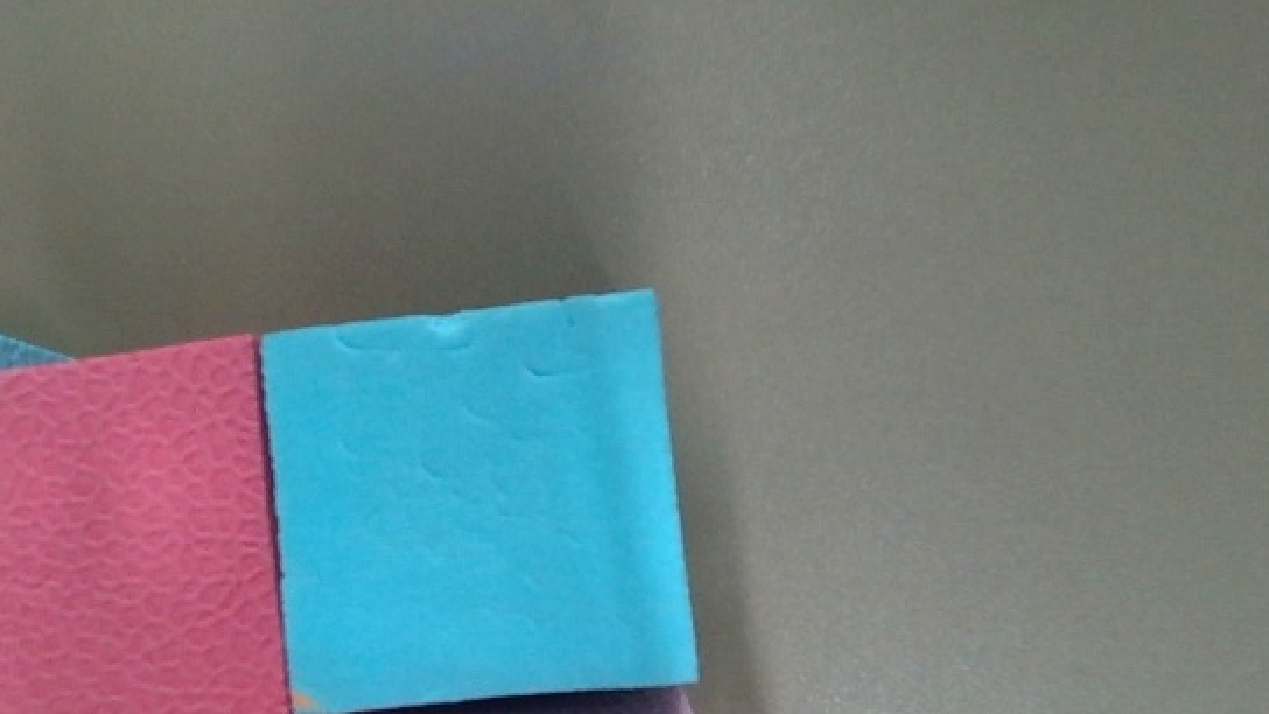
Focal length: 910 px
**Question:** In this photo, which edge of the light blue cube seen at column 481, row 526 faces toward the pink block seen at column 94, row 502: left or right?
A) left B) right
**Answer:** A)

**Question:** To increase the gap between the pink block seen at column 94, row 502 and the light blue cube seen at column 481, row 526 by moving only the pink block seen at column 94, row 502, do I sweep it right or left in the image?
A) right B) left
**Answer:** B)

